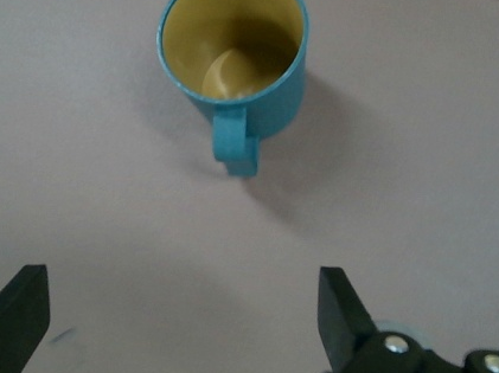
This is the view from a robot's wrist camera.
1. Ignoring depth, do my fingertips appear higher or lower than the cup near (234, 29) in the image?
lower
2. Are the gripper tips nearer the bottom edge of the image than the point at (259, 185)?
yes
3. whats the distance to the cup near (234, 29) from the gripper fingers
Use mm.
193
